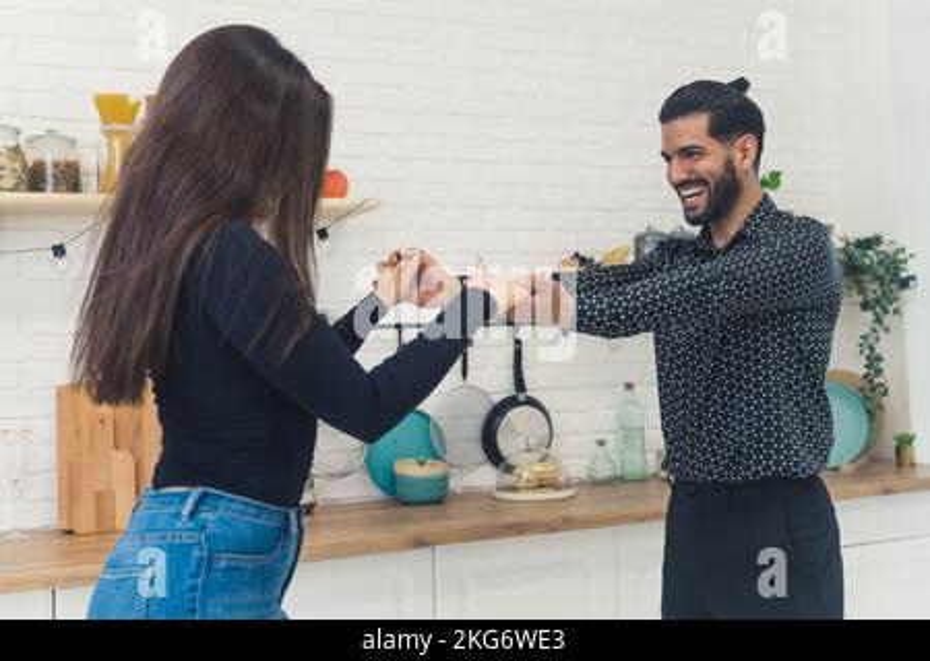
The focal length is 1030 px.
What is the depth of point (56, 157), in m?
2.500
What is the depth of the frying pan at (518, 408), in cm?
299.6
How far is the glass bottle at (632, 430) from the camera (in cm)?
320.7
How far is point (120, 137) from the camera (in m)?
2.521
